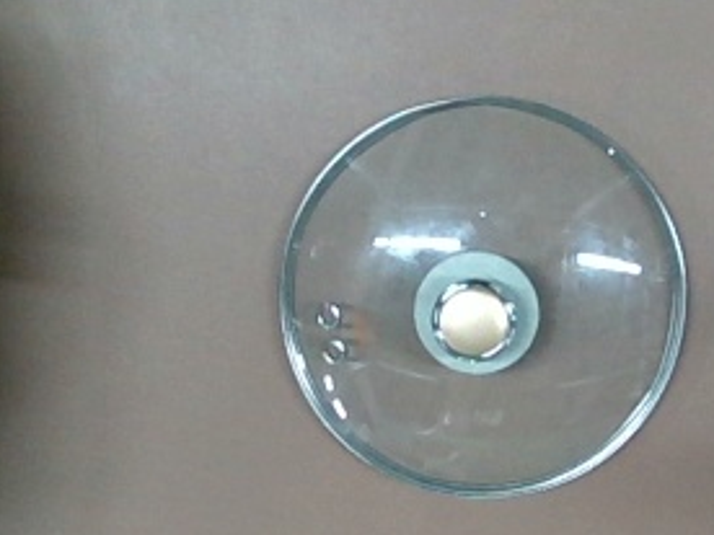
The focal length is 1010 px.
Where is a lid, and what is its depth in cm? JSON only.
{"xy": [487, 262], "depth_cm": 56.4}
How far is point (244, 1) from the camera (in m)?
0.572
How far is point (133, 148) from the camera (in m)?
0.592
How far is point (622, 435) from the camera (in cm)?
61.2
